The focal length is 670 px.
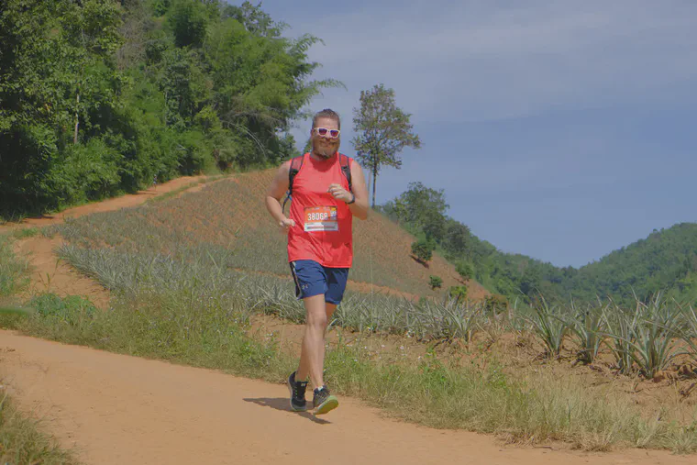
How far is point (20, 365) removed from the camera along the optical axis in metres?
5.03

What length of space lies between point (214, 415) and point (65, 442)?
1151 mm

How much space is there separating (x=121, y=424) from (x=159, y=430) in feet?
0.80

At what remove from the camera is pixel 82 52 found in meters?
23.4

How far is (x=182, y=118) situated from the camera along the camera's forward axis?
3759 cm

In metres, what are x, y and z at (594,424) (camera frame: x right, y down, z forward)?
(1.63, 1.27, 4.42)

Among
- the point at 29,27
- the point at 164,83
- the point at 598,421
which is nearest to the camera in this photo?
the point at 598,421

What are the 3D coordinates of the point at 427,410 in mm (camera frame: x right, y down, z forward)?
(610, 1369, 5141)

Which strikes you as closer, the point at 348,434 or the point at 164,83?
the point at 348,434

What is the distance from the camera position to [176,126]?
37000 mm

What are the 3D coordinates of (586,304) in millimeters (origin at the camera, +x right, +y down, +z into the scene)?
(2561, 780, 7191)

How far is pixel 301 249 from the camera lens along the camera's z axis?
4.68 m

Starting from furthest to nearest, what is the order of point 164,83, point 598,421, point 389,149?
point 389,149 → point 164,83 → point 598,421

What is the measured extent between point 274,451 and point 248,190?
3251 cm

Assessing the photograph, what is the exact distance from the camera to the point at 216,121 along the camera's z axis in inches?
1564

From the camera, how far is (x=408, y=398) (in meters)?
5.48

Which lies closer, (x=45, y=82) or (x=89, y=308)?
(x=89, y=308)

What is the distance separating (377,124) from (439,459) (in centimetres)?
4667

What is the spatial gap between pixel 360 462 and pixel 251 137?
136 ft

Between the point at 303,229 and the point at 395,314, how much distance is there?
379 centimetres

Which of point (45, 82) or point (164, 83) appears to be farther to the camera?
point (164, 83)

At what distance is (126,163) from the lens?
28359 mm

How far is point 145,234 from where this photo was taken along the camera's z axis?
20.8 metres
